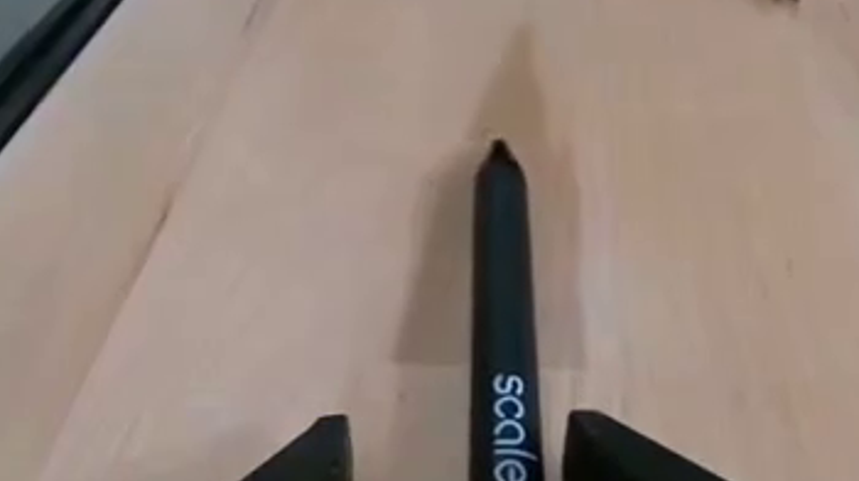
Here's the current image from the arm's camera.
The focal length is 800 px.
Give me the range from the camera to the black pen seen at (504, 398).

10.5 cm

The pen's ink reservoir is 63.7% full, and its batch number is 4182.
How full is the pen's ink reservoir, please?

It is 63.7% full.

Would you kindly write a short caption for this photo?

A pen lies on a pale wood-look surface, pointing away from a two-fingered gripper.

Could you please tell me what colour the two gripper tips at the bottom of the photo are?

The gripper tips are black.

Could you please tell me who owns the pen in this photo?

Sorry, the photo can't tell me that.

